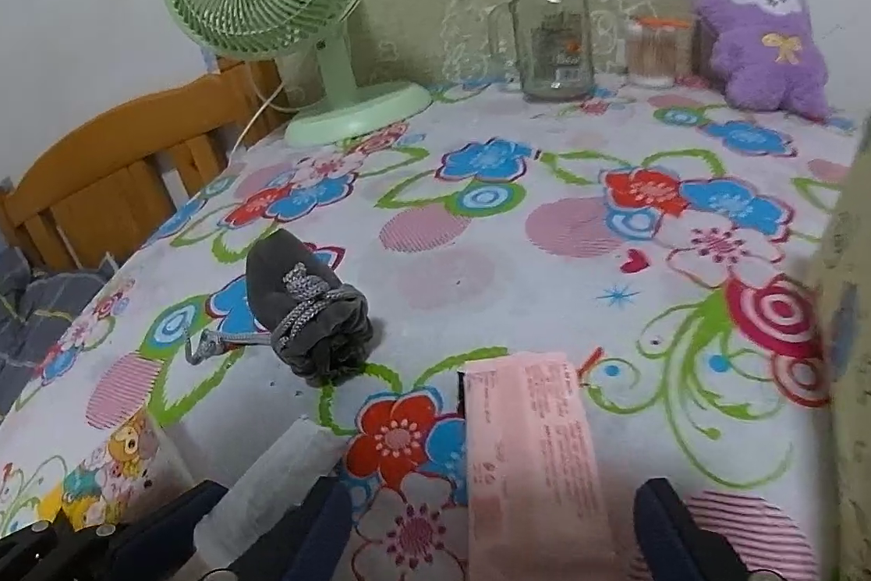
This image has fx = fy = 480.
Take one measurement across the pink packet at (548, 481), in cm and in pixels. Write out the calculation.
Real span: about 3.7 cm
Endpoints: (469, 491), (597, 476)
Apparent span = sqrt((597 - 469)^2 + (491 - 476)^2) = 129 px
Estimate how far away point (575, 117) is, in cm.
38.2
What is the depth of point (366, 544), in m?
0.14
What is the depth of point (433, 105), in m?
0.47
